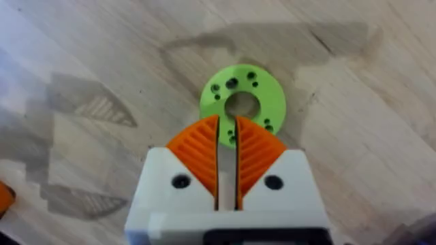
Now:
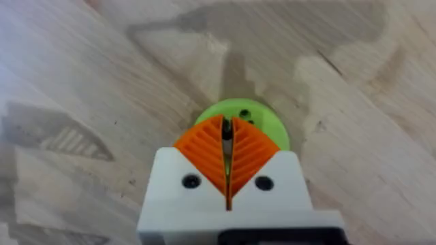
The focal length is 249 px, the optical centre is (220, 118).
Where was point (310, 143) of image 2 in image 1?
[305, 112]
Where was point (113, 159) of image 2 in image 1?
[136, 125]
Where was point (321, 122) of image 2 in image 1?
[314, 94]
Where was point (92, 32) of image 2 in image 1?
[126, 14]
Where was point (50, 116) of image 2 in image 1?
[86, 85]
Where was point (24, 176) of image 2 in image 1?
[58, 139]
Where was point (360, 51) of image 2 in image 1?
[345, 32]
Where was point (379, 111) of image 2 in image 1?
[364, 85]
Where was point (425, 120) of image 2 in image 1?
[403, 93]
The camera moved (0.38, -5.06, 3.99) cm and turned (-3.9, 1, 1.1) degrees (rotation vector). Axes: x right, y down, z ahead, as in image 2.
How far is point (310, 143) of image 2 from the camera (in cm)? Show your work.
In image 1: (305, 112)
Lens distortion: small
With the camera's turn undone = (305, 112) rotated by (3.9, -1, -1.1) degrees = (300, 93)
Parallax in y = 93 - 143 = -50 px
Pixels from centre = 93 - 118 = -25 px
Depth = (focal length * move down - pixels from centre * move ahead) / parallax = (249 * (-5.06) - (-25) * 3.99) / (-50) = (-1259.94 - (-99.75)) / (-50) = -1160.19 / (-50) = 23.2 cm
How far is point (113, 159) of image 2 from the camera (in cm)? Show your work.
In image 1: (136, 125)
Lens distortion: small
With the camera's turn undone = (136, 125) rotated by (3.9, -1, -1.1) degrees = (131, 110)
Parallax in y = 110 - 159 = -49 px
Pixels from centre = 110 - 118 = -8 px
Depth = (focal length * move down - pixels from centre * move ahead) / parallax = (249 * (-5.06) - (-8) * 3.99) / (-49) = (-1259.94 - (-31.92)) / (-49) = -1228.02 / (-49) = 25.1 cm
